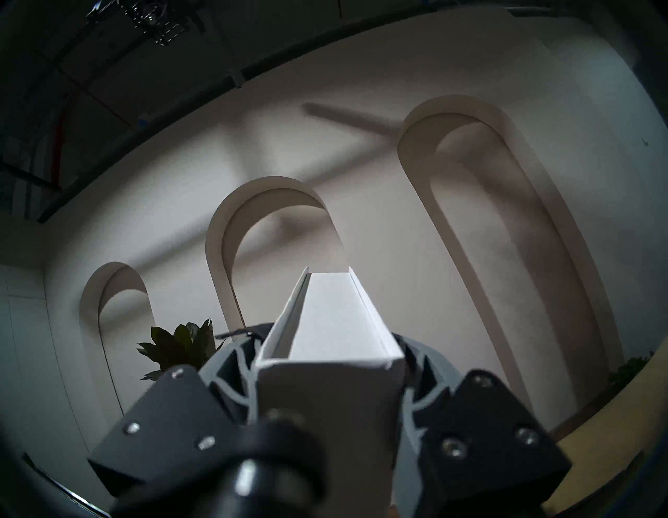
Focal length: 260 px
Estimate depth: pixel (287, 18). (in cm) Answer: 279.5
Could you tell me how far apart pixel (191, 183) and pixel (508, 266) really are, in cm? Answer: 208.6
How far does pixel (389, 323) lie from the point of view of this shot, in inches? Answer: 51.3
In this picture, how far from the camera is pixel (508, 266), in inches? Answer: 56.1
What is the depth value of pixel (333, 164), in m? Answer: 1.491
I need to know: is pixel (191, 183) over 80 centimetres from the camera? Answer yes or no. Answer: Yes.
